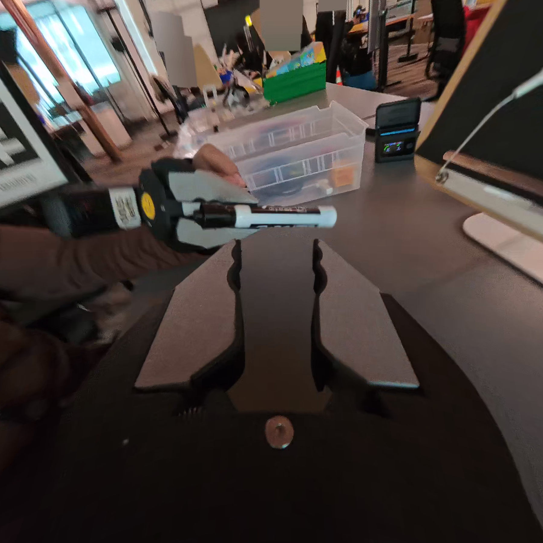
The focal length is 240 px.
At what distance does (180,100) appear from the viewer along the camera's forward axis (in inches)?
99.00

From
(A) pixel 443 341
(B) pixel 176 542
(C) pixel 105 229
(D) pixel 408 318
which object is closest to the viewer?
(B) pixel 176 542

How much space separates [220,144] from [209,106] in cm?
133.8

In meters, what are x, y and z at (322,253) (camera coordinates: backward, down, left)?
(-0.117, -0.009, -0.025)

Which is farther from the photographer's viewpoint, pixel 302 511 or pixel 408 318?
pixel 408 318

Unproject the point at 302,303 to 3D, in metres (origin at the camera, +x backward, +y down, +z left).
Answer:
(-0.280, 0.036, -0.036)

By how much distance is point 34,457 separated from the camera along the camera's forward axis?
0.287 meters

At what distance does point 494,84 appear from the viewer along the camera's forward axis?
20.2cm

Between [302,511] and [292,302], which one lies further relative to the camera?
[292,302]

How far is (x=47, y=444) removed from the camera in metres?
0.299

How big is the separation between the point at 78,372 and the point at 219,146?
491 mm

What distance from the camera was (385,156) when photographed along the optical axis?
452 mm

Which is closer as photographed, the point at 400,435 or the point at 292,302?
the point at 400,435

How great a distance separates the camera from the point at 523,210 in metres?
0.168

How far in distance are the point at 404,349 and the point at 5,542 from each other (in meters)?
0.420

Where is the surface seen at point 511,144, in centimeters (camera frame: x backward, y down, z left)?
(-18.9, -10.4, -19.4)

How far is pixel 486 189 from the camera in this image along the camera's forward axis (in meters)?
0.190

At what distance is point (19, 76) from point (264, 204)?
245.6cm

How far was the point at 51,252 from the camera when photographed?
0.387 metres

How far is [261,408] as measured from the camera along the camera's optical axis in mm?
215

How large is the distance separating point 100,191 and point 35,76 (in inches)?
247.91

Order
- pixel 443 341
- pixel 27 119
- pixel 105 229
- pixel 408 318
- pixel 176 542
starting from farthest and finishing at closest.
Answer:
pixel 27 119 > pixel 105 229 > pixel 443 341 > pixel 408 318 > pixel 176 542
